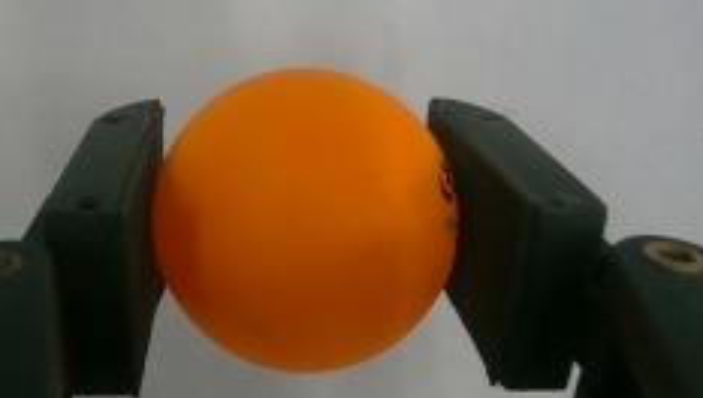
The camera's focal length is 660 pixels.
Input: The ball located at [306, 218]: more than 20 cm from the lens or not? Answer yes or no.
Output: No
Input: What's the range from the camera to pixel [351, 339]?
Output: About 9.1 cm
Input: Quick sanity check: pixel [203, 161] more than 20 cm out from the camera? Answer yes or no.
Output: No
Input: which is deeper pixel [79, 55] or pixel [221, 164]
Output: Pixel [79, 55]
